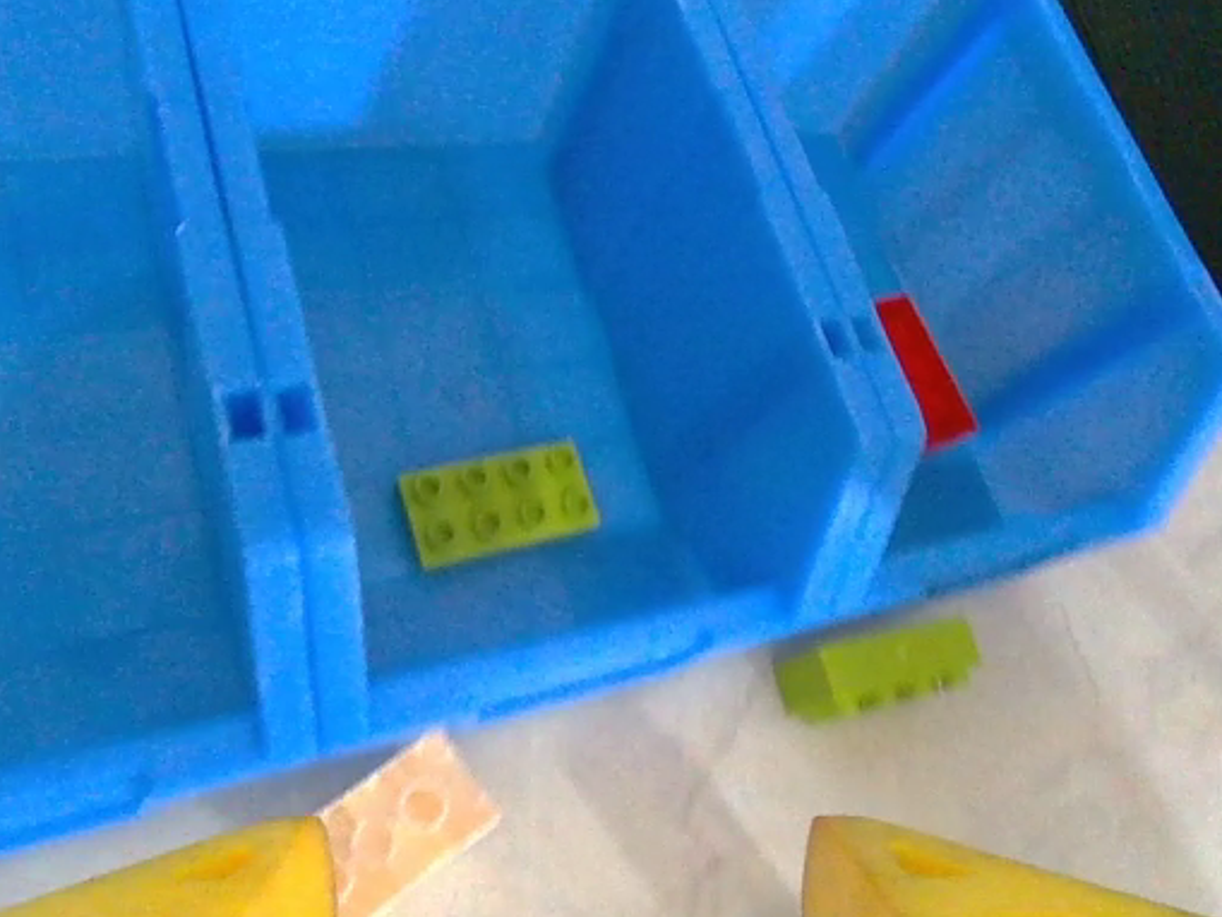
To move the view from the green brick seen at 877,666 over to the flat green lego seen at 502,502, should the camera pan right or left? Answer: left
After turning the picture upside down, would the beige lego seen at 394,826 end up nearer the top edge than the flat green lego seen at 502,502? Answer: yes
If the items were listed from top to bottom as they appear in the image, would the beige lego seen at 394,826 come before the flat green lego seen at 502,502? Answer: no
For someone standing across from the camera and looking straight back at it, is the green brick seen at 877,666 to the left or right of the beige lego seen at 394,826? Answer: left
